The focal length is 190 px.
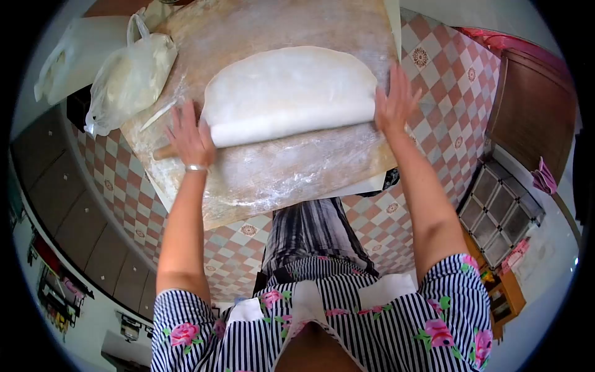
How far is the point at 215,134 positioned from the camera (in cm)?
39.1

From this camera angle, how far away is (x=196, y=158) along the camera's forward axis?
0.35 m

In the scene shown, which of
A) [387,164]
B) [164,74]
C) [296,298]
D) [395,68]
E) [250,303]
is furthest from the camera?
[387,164]

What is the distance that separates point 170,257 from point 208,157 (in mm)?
213

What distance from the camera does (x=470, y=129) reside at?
111.8cm

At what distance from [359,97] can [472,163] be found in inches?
77.75

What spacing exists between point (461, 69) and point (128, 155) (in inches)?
96.23

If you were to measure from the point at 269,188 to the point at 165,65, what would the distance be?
0.41 m

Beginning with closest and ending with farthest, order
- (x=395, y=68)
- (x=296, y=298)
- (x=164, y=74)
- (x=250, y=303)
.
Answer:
(x=250, y=303), (x=296, y=298), (x=164, y=74), (x=395, y=68)

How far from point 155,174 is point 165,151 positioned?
14.2 cm

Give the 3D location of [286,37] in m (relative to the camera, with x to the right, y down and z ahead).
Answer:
(-0.023, -0.279, 0.310)

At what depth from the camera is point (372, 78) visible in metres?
0.36

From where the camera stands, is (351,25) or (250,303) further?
(351,25)

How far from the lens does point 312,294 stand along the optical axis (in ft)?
0.84

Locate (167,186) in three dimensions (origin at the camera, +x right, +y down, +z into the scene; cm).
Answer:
(-38.9, 3.2, 47.2)

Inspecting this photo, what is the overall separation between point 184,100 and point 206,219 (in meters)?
0.38

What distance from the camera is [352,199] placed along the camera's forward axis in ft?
4.55

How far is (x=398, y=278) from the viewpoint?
0.683 feet

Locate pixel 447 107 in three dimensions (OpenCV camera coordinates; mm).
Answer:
(1095, -502, 1003)

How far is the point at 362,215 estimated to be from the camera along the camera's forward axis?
1.48 metres

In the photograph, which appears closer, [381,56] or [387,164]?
[381,56]

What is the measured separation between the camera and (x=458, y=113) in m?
1.03

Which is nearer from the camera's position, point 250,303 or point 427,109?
point 250,303
